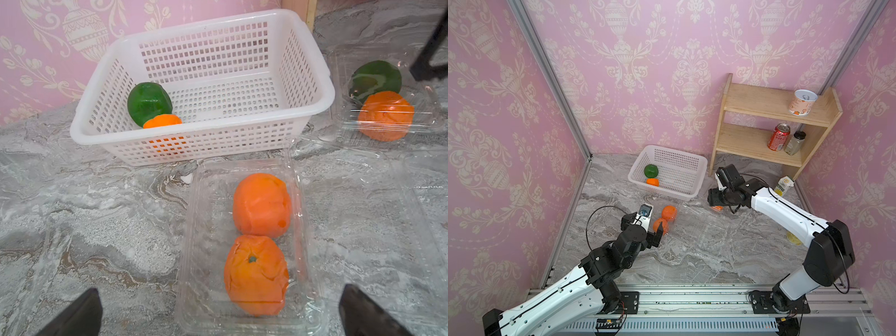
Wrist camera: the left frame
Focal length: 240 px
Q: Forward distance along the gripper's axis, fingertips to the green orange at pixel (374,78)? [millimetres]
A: 329 mm
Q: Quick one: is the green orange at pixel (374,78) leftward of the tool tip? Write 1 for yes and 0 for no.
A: 0
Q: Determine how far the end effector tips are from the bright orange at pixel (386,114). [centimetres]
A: 34.4 cm
